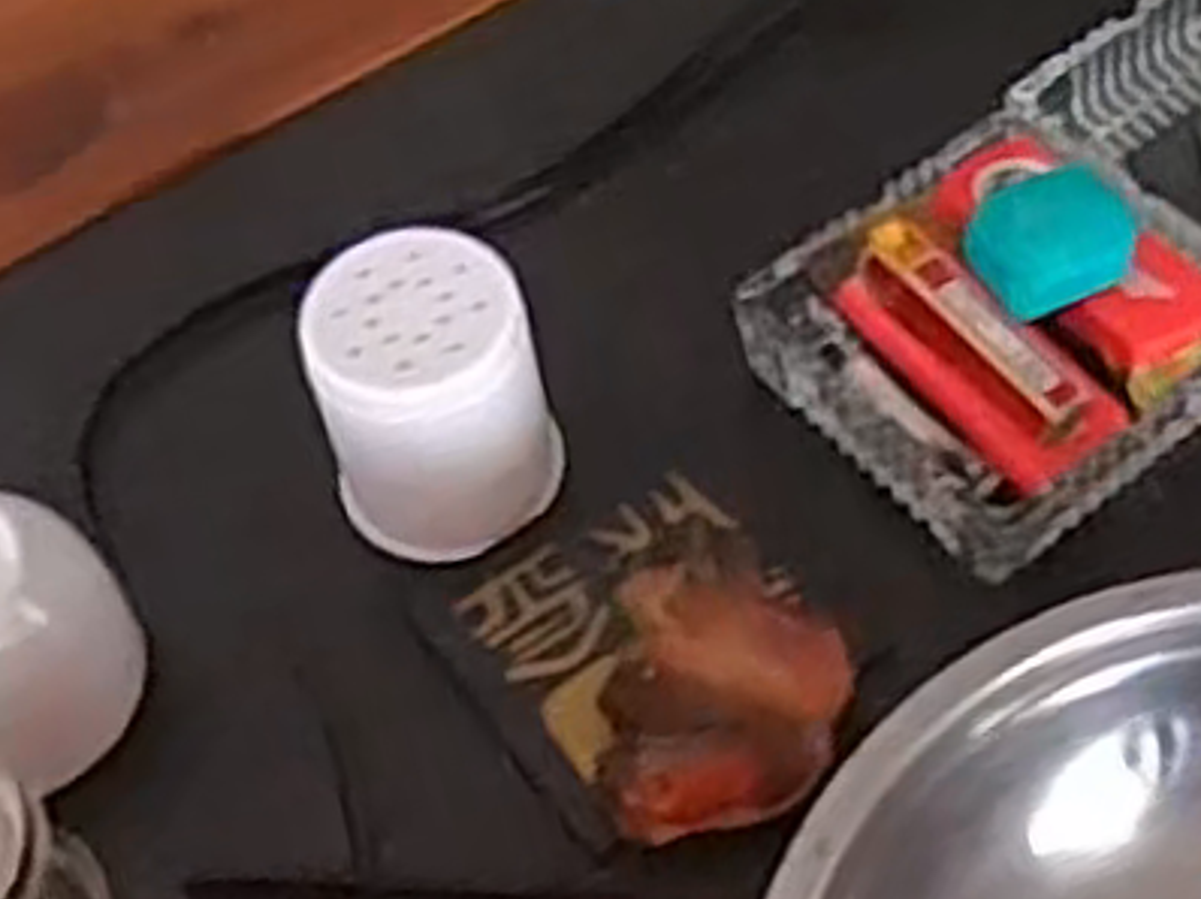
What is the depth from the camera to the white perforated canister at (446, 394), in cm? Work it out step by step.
Opposite edges: (385, 232), (476, 558)
Real size across the view ≈ 10.0 cm
Size in pixels = √((476 - 385)² + (558 - 232)²) = 338 px
Focal length ≈ 2000 px
Distance from the camera = focal length · real size / size in pixels = 2000 · 10.0 / 338 = 59.2 cm
